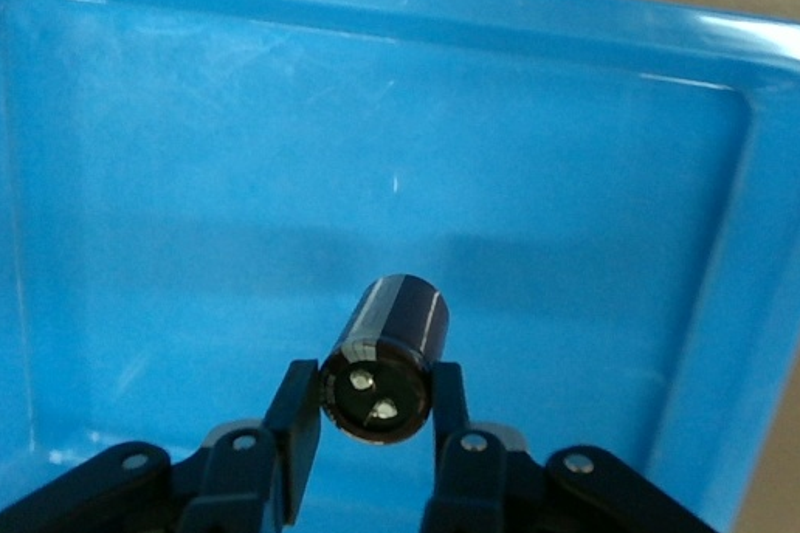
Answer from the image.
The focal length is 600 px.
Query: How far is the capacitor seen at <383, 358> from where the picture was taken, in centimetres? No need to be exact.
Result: 14 centimetres.
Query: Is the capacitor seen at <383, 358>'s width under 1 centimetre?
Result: Nope.
